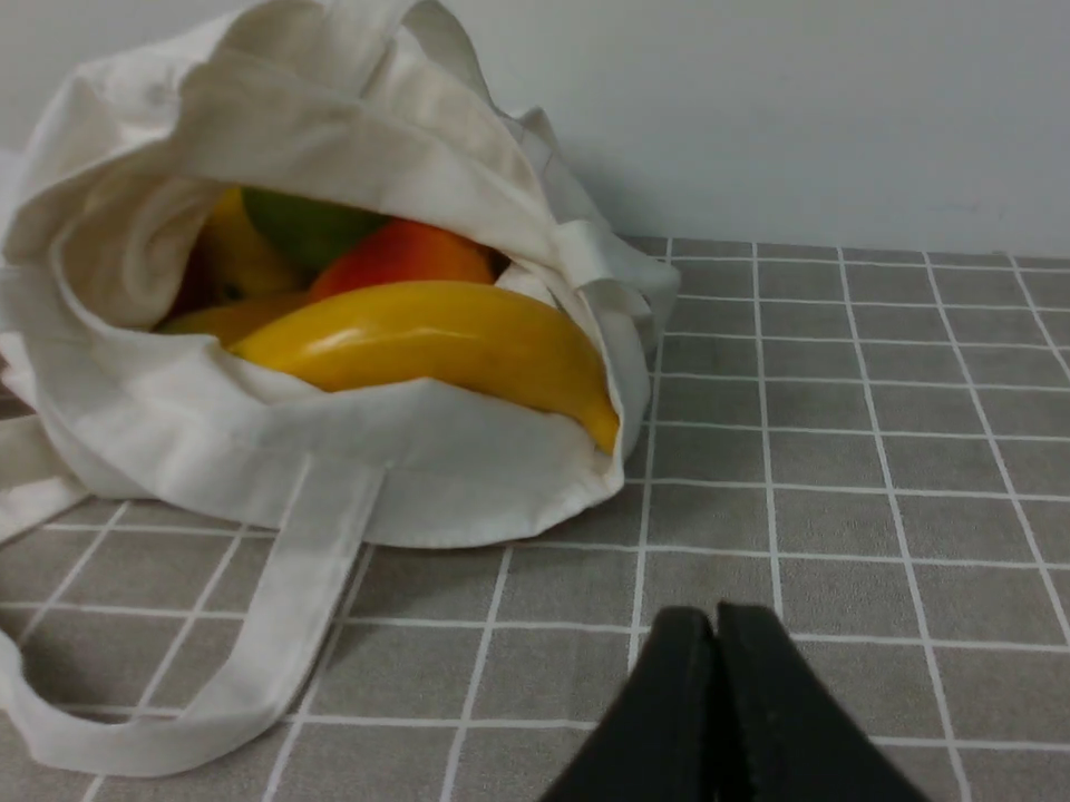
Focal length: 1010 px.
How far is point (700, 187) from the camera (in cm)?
58.0
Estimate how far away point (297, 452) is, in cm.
32.7
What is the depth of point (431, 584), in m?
0.362
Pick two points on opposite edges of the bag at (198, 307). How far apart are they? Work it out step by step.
Real size ≈ 17.6 cm
Edges: (55, 95), (359, 545)
Apparent size = √((359 - 55)² + (545 - 95)²) = 543 px
